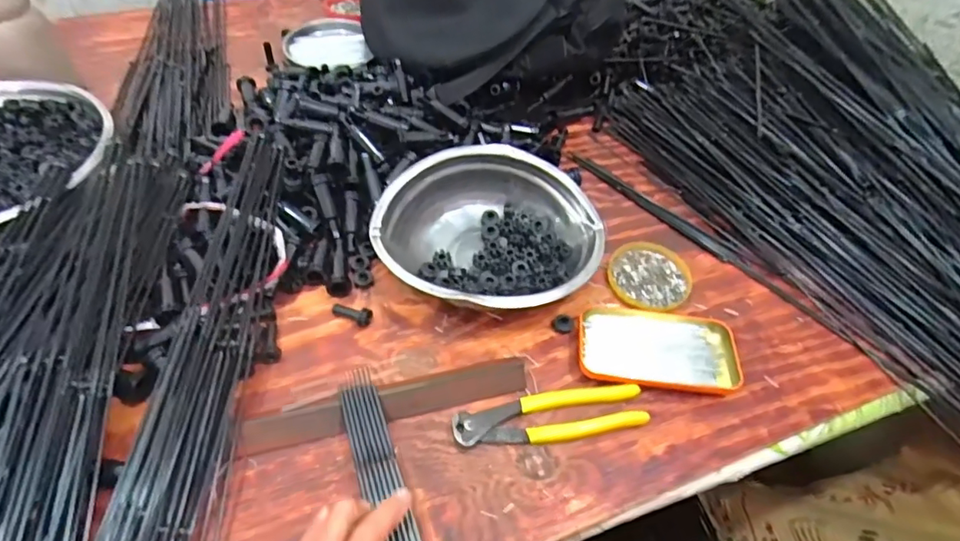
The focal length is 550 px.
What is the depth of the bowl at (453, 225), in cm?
54.5
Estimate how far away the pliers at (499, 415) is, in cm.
46.4
